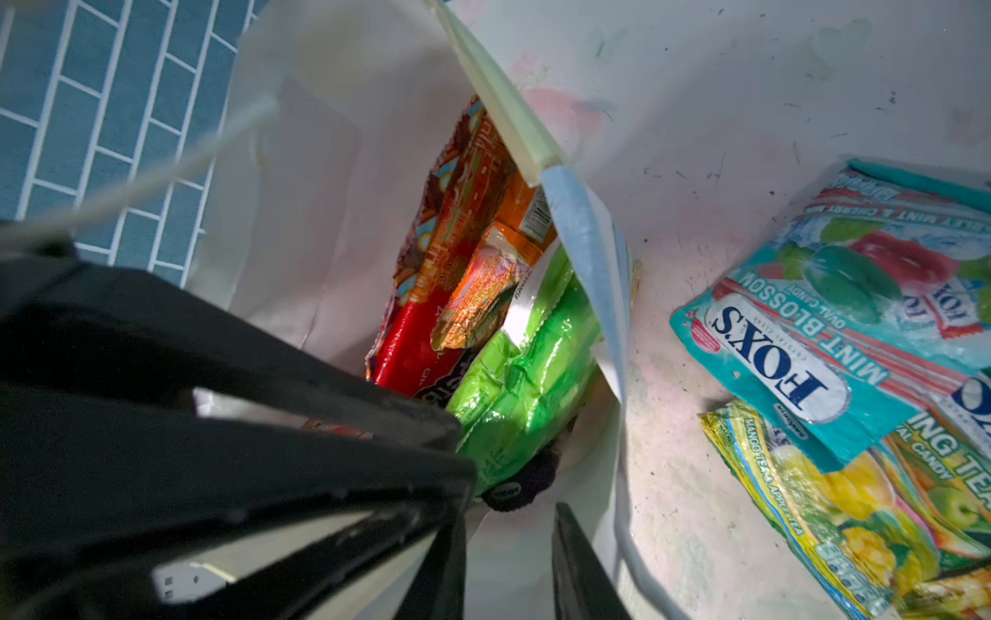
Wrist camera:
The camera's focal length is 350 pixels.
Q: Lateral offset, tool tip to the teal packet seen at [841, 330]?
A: Right: 20.3 cm
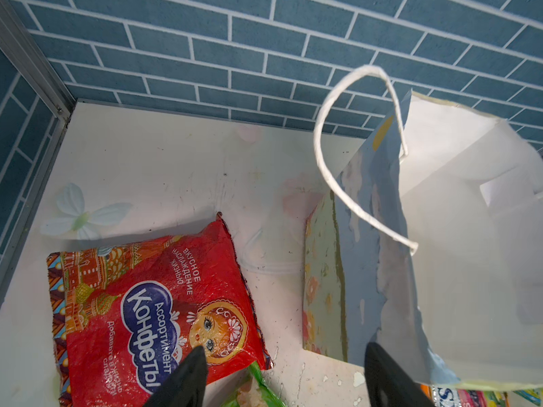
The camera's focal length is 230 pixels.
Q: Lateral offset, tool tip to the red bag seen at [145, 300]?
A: Left: 17.4 cm
